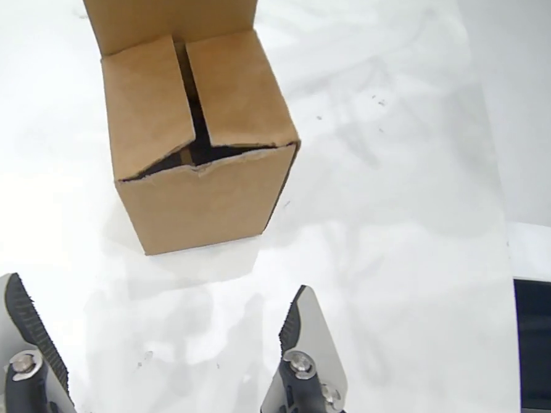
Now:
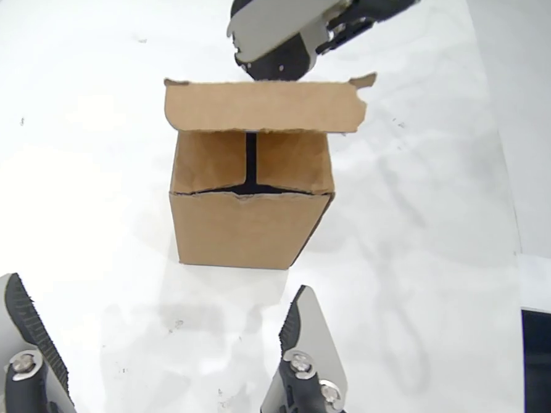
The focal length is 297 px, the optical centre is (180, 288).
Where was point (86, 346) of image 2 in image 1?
hidden
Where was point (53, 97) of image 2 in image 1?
out of view
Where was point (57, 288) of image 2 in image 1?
hidden
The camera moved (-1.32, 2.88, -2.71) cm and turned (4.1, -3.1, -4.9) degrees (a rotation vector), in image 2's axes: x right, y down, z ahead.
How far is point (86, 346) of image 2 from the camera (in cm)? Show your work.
In image 1: hidden, so can't triangulate
Estimated depth ≈ 21.2 cm
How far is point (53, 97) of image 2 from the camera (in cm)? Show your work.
In image 1: out of view, so can't triangulate
Estimated depth ≈ 29.9 cm
